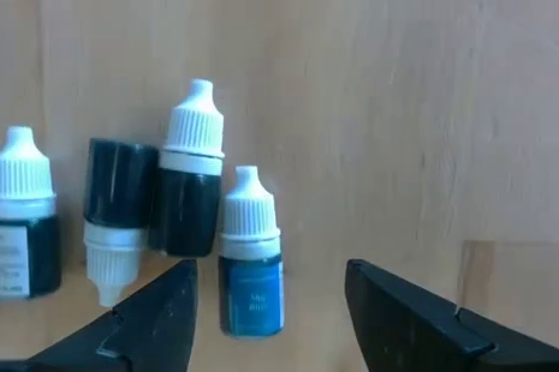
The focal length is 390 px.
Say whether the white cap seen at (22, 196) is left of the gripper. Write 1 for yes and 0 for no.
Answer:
1
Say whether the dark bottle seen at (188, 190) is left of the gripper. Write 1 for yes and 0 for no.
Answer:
1
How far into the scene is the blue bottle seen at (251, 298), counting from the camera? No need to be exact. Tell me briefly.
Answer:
Around 4 in.
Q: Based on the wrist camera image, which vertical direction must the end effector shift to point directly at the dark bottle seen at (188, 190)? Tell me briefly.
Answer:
Head up to aim at the dark bottle seen at (188, 190).
